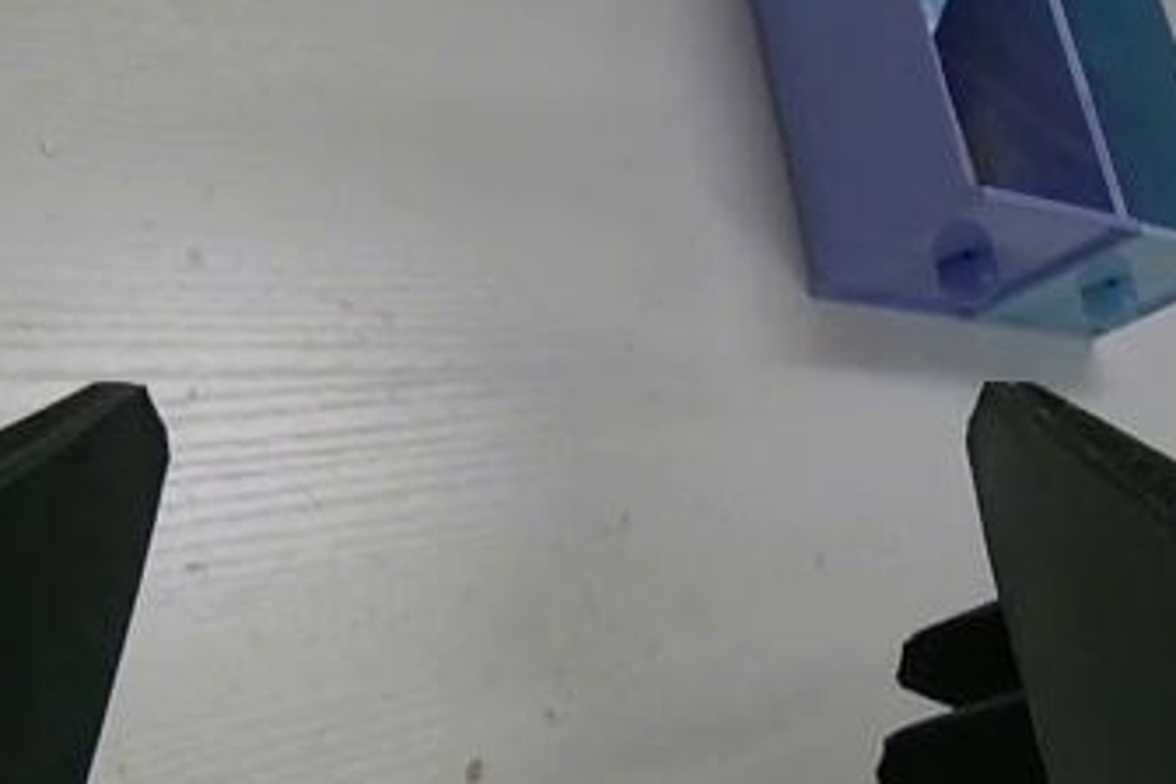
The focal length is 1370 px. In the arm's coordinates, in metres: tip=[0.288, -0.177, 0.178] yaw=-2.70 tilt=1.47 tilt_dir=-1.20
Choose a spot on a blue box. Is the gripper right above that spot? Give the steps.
Blue box: pixel (1006, 162)
Where the gripper would land: (115, 731)
Offset right in the picture ≈ 0.256 m
Offset up in the picture ≈ 0.216 m
Picture right, in the arm's axes = (cos(yaw), sin(yaw)) = (cos(-2.70), sin(-2.70)) = (-0.904, -0.427)
Picture up, in the arm's axes = (-sin(yaw), cos(yaw)) = (0.427, -0.904)
Move = offset right × picture right + offset up × picture up = 0.256 × (-0.904, -0.427) + 0.216 × (0.427, -0.904) = (-0.139, -0.305) m
Goal = tip + move = (0.288, -0.177) + (-0.139, -0.305) = (0.149, -0.482) m
Length of the move = √((-0.139)² + (-0.305)²) = 0.335 m
Lined up (within 0.02 m)? 0.335 ≥ 0.02, so no
